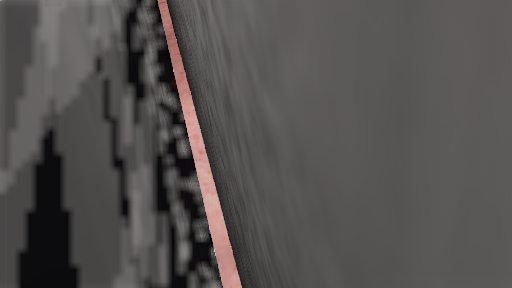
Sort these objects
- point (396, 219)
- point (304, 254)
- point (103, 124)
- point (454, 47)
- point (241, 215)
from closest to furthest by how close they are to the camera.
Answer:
point (454, 47) < point (396, 219) < point (103, 124) < point (304, 254) < point (241, 215)

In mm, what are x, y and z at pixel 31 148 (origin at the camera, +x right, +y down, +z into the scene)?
(-37, 1, 64)

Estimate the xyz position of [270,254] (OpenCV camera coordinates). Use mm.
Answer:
(14, 104, 357)

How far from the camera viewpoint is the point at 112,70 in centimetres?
16.1

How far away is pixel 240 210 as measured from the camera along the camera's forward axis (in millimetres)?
596

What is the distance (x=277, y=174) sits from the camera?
23.1 centimetres

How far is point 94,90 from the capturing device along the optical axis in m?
0.119

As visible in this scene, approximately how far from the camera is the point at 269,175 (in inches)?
10.23

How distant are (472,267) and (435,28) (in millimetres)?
44

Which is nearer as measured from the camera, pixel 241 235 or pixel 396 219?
pixel 396 219

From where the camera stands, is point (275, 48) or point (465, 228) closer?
point (465, 228)

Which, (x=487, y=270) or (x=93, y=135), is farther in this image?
(x=93, y=135)

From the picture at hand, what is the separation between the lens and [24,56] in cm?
7.0

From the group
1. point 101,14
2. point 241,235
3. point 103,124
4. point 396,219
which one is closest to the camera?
point 396,219

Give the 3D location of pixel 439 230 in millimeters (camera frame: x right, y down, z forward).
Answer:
(37, 18, 77)

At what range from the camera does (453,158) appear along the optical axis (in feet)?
0.223

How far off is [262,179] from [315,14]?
193 millimetres

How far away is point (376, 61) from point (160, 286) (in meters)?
0.119

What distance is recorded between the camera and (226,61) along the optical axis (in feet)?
1.111

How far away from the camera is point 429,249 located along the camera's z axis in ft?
0.272

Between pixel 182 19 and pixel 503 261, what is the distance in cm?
103.4

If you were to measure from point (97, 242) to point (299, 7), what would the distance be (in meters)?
0.093

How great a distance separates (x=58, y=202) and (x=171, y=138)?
40.0 centimetres
